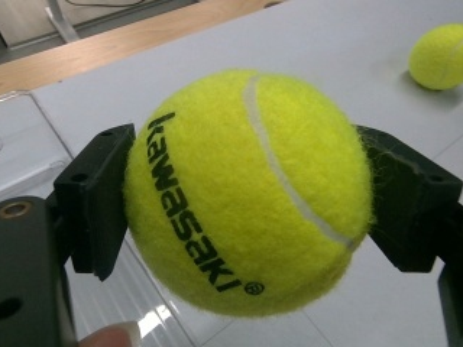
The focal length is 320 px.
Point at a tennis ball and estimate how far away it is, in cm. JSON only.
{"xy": [248, 181], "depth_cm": 7.2}
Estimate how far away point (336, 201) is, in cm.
7.4
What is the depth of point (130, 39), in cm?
43.2
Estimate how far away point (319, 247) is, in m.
0.07
